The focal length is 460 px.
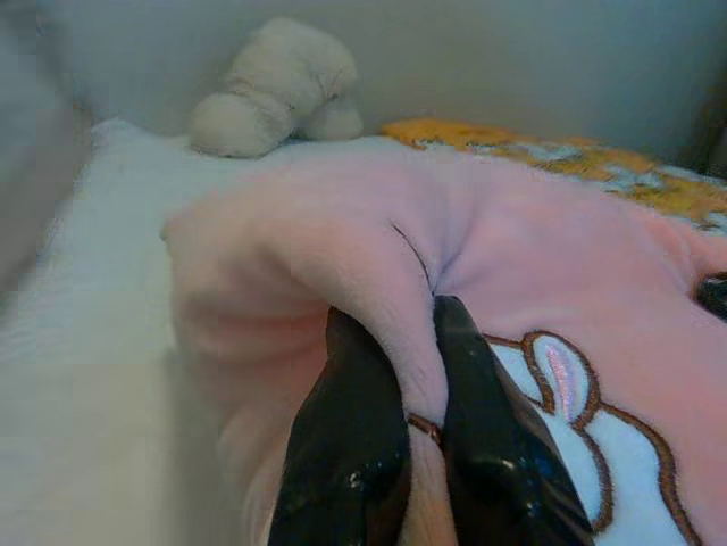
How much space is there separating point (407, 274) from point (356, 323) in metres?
0.012

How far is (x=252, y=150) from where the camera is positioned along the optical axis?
95.0cm

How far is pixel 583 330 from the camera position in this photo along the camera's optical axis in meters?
0.116

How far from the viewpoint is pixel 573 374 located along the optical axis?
0.102 meters

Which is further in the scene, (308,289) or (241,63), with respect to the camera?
(241,63)

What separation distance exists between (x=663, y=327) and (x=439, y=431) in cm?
9.5

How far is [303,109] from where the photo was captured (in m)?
1.019

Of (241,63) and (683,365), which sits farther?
(241,63)

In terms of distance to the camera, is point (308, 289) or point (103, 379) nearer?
point (308, 289)

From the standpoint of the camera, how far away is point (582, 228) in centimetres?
15.1

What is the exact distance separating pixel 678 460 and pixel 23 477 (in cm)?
41.9

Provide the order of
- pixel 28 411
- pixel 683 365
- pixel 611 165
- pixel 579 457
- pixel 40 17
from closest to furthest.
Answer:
1. pixel 579 457
2. pixel 683 365
3. pixel 28 411
4. pixel 40 17
5. pixel 611 165

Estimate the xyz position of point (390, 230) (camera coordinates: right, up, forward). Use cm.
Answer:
(0.4, 0.8, 8.3)

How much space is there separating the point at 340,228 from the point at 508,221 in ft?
0.238

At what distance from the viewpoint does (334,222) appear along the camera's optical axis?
84 mm

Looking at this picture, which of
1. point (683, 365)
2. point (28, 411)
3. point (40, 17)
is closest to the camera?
point (683, 365)

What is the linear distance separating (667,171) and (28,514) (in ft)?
4.629

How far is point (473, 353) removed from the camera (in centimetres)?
6.8

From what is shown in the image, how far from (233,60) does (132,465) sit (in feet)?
3.035

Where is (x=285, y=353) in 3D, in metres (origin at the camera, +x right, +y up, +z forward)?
(-0.021, -0.020, 0.113)

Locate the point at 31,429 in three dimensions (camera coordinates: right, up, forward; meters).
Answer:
(-0.280, -0.128, 0.371)

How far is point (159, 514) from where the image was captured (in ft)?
1.046

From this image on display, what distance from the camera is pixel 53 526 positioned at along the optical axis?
307 millimetres
